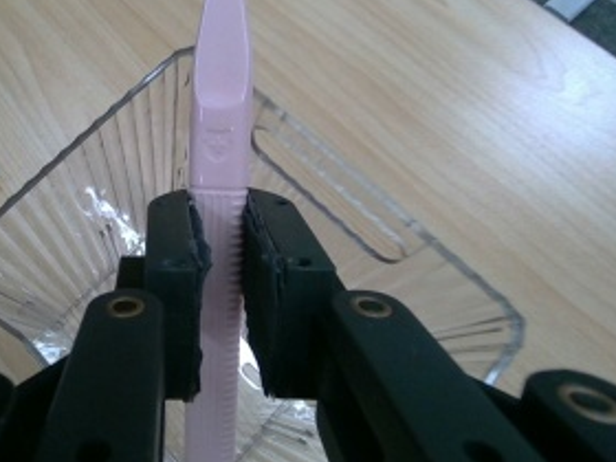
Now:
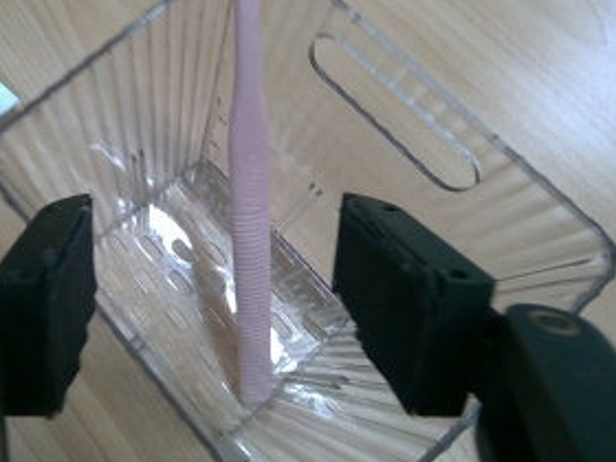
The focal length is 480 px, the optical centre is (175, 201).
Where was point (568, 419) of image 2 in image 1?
on the gripper
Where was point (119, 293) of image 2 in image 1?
hidden
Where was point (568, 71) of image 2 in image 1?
[512, 106]
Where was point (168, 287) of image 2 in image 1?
hidden
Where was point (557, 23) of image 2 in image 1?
[499, 60]
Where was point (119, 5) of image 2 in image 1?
[86, 71]
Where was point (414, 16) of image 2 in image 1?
[366, 62]
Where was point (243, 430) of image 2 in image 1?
out of view
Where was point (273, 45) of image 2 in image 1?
hidden
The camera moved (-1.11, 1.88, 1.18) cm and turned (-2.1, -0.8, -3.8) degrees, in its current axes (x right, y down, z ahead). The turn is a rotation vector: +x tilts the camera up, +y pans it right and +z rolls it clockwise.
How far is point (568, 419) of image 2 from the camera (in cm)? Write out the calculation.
Same point in image 1: it moves with the camera, so can't triangulate
Estimated depth ≈ 5.0 cm
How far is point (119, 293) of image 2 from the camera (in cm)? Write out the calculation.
Same point in image 1: hidden, so can't triangulate
Estimated depth ≈ 20.4 cm
